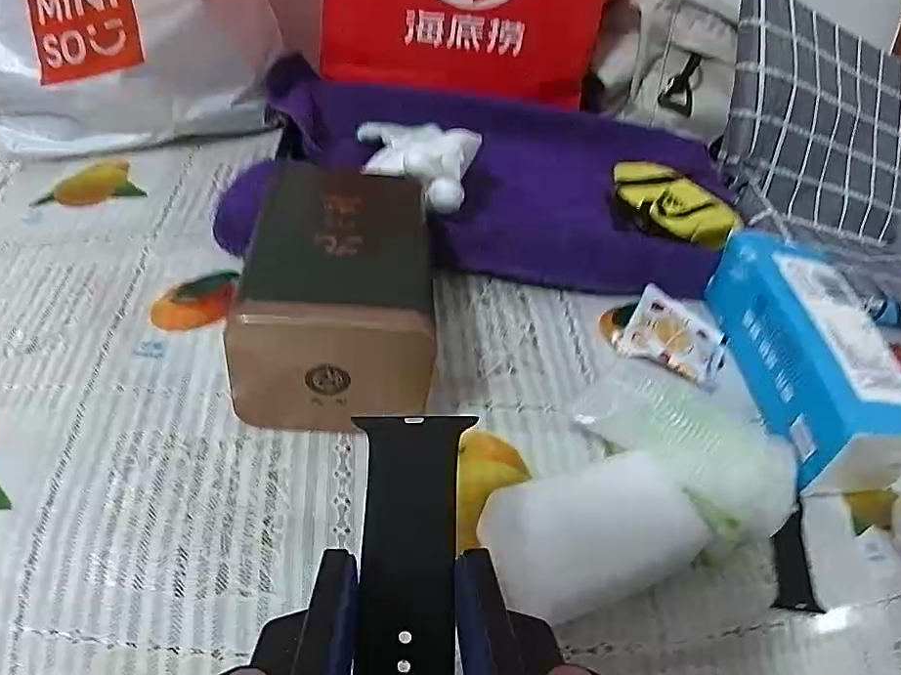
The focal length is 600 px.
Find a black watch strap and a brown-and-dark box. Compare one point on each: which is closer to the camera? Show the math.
Black watch strap: pixel (404, 520), depth ≈ 11.9 cm
Brown-and-dark box: pixel (330, 305), depth ≈ 21.7 cm
Comparison: 11.9 < 21.7
Closer: black watch strap
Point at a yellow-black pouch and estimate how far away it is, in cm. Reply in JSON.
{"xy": [672, 202], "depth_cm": 38.8}
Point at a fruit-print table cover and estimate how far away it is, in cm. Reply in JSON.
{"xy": [22, 363], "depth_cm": 26.2}
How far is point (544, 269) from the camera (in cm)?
32.8
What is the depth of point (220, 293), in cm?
30.8
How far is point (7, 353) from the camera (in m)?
0.266
